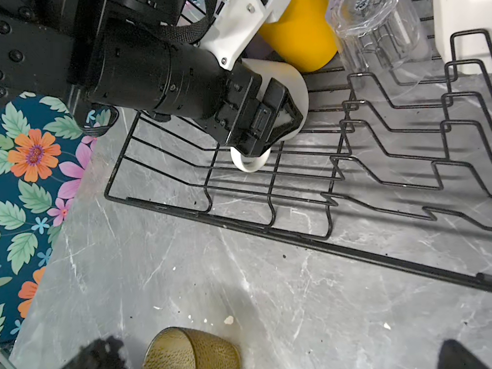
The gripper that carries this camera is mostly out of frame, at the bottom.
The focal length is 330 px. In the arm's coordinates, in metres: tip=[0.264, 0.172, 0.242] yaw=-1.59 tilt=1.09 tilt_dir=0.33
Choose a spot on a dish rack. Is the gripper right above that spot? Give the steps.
Dish rack: at (485, 182)
Spot straight below the gripper: (428, 362)
Offset right in the image ≈ 0.077 m
Offset up in the image ≈ 0.126 m
Image right, in the arm's axes = (cos(yaw), sin(yaw)) = (cos(-1.59), sin(-1.59)) = (-0.019, -1.000)
Image up, in the arm's axes = (-sin(yaw), cos(yaw)) = (1.000, -0.019)
Move = offset right × image right + offset up × image up = 0.077 × (-0.019, -1.000) + 0.126 × (1.000, -0.019) = (0.125, -0.079) m
Goal = tip + move = (0.264, 0.172) + (0.125, -0.079) = (0.389, 0.093) m
Distance to move = √(0.125² + (-0.079)²) = 0.148 m
Lined up (within 0.02 m)? 0.148 ≥ 0.02, so no
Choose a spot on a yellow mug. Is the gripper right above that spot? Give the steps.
Yellow mug: at (299, 35)
Spot straight below the gripper: (428, 362)
Offset right in the image ≈ -0.044 m
Offset up in the image ≈ 0.288 m
Image right, in the arm's axes = (cos(yaw), sin(yaw)) = (cos(-1.59), sin(-1.59)) = (-0.019, -1.000)
Image up, in the arm's axes = (-sin(yaw), cos(yaw)) = (1.000, -0.019)
Move = offset right × image right + offset up × image up = -0.044 × (-0.019, -1.000) + 0.288 × (1.000, -0.019) = (0.289, 0.039) m
Goal = tip + move = (0.264, 0.172) + (0.289, 0.039) = (0.553, 0.211) m
Distance to move = √(0.289² + 0.039²) = 0.292 m
Lined up (within 0.02 m)? 0.292 ≥ 0.02, so no
